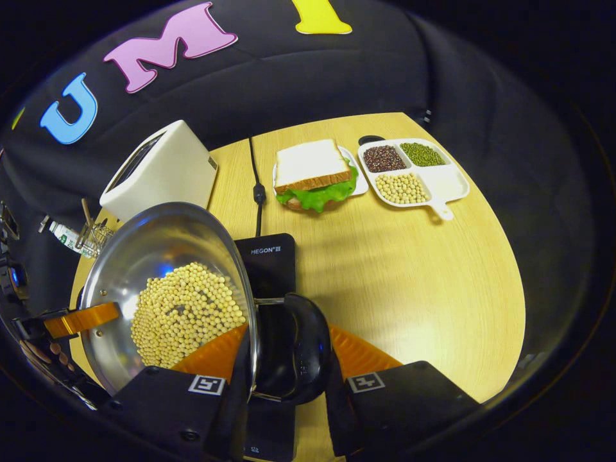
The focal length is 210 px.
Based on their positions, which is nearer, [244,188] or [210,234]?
[210,234]

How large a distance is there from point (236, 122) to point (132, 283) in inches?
22.52

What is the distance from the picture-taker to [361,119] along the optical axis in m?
0.411

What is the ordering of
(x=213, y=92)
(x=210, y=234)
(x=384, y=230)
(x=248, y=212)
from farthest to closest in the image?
(x=213, y=92)
(x=248, y=212)
(x=384, y=230)
(x=210, y=234)

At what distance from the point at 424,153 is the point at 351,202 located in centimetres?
16.8

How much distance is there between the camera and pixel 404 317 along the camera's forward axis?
0.600 ft

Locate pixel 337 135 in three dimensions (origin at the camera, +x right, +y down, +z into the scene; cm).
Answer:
(6.7, -22.5, 38.6)

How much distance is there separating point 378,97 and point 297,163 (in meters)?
0.517

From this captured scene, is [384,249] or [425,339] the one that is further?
[384,249]

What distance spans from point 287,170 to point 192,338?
0.871ft

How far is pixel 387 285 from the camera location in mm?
208

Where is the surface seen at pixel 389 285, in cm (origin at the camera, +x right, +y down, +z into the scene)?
(9.0, 6.6, 20.8)

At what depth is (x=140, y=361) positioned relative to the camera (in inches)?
5.29

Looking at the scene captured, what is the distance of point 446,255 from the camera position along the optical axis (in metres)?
0.208

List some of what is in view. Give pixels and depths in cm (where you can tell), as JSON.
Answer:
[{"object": "cable", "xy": [258, 186]}, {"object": "cooktop", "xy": [269, 257], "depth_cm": 20.9}, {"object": "sandwich", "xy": [318, 174], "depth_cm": 25.3}, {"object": "pot", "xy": [160, 237], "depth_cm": 19.2}, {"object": "divided bean tray", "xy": [411, 174], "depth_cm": 26.4}]

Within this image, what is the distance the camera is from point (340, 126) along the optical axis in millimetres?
406

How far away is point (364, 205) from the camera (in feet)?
0.893

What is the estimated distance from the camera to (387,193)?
10.23 inches
